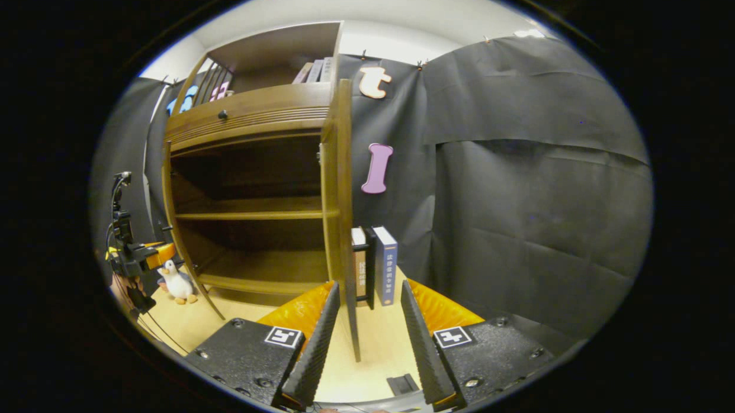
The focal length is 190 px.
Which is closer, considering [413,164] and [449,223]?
[449,223]

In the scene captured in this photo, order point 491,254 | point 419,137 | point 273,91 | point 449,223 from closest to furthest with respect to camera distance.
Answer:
1. point 273,91
2. point 491,254
3. point 449,223
4. point 419,137

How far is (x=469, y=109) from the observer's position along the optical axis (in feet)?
2.29

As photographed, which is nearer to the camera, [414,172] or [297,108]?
[297,108]

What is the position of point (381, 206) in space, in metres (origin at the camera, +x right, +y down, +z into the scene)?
(0.088, 0.002, 1.177)

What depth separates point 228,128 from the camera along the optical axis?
33.8 centimetres

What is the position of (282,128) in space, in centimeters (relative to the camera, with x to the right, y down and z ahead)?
(-19.3, -20.0, 36.9)

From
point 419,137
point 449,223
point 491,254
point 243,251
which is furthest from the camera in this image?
point 419,137

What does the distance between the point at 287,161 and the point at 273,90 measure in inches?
15.32

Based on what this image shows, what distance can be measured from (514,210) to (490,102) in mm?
529

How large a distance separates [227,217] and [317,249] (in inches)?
19.68

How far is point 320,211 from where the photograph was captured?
466 mm

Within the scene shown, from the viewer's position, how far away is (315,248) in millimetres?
862

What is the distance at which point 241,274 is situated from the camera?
0.58m

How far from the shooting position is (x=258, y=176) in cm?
69.7

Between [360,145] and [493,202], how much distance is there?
0.77 m

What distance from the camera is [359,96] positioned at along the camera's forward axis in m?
0.99

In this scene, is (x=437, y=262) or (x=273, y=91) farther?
(x=437, y=262)

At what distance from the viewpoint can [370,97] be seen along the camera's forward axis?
3.288 feet

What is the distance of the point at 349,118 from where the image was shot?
152 millimetres

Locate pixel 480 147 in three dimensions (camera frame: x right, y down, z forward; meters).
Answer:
(0.483, -0.292, 0.681)

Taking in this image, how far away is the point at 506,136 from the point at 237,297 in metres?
1.29

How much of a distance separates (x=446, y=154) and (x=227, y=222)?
116.0 centimetres
